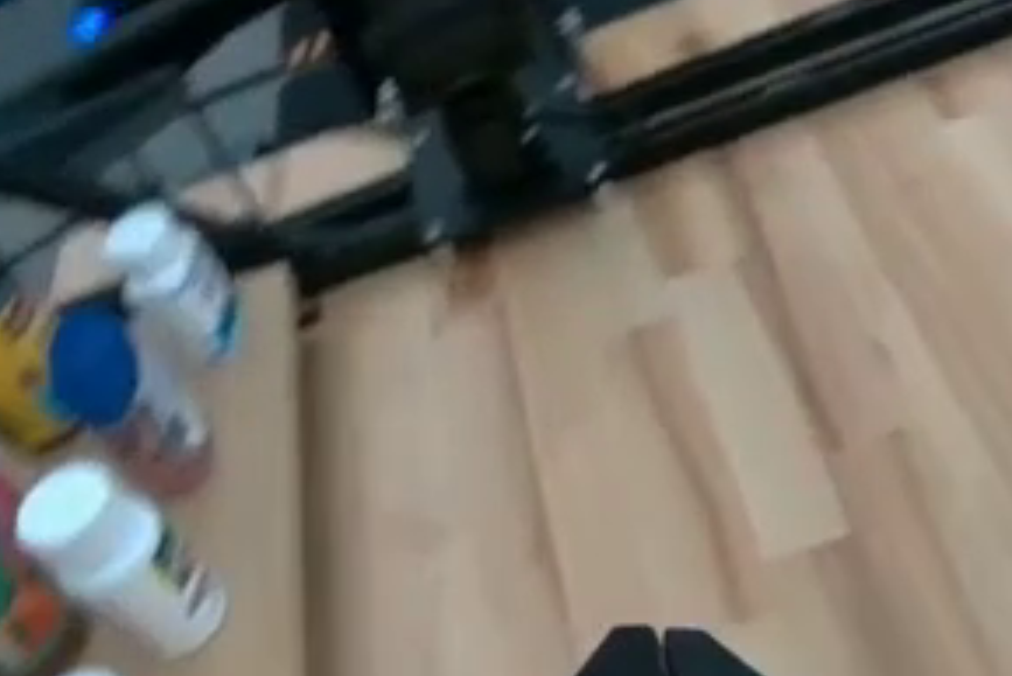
Suppose a fan blew on the white bottle at (99, 537) from the side that faces the centre of the picture. Which way would it get pushed, right or left?
Answer:
left
The white bottle at (99, 537) lands on which side, left or right, if the image is flipped side-to-side?
Answer:
right
